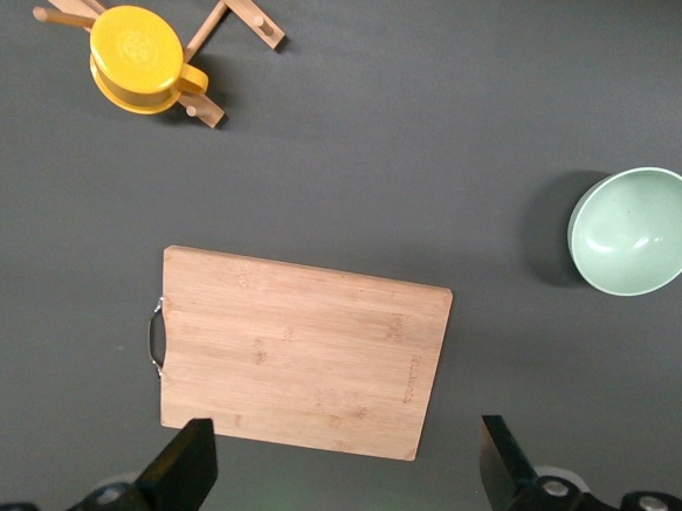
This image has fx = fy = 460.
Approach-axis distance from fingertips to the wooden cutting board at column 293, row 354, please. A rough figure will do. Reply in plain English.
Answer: The remaining forward travel before the fingers are even with the wooden cutting board at column 293, row 354 is 15 inches.
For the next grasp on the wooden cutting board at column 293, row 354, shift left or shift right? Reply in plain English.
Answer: With respect to the fingers, the wooden cutting board at column 293, row 354 is located on the left.
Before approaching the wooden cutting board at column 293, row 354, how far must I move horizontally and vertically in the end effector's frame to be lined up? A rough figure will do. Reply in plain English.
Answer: The alignment correction needed for the wooden cutting board at column 293, row 354 in the gripper's frame is 4 inches left and 3 inches down.
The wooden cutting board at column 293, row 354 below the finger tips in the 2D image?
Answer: No.
